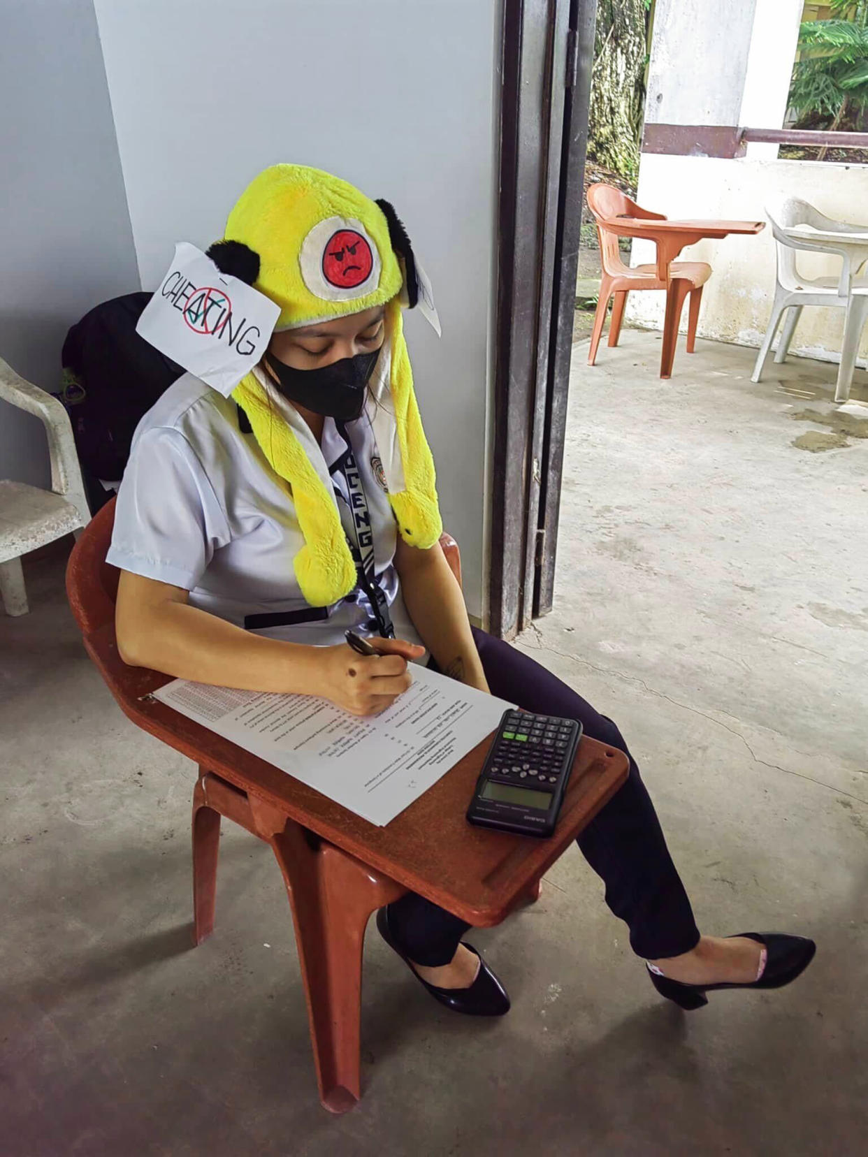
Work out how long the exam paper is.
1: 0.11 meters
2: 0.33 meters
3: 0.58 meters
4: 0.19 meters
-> 2
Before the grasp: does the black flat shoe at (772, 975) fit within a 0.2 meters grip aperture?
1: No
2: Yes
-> 2
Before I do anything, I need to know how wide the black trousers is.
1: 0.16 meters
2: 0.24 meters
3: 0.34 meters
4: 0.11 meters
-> 3
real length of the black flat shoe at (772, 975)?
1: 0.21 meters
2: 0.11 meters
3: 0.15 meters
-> 1
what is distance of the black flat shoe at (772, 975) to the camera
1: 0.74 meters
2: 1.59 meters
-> 2
